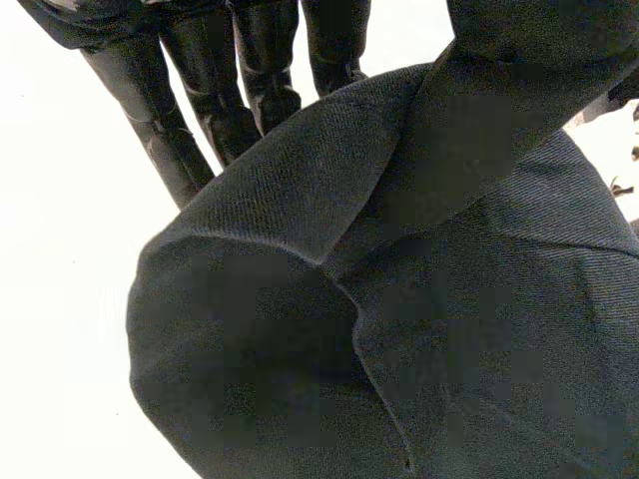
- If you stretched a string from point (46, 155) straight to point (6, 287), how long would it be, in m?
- 0.190 m
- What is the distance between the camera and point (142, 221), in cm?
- 61.0 cm
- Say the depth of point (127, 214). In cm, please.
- 60.0 cm
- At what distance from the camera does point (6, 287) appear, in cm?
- 51.1 cm
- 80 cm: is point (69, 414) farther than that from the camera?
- nope
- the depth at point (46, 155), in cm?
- 55.1 cm
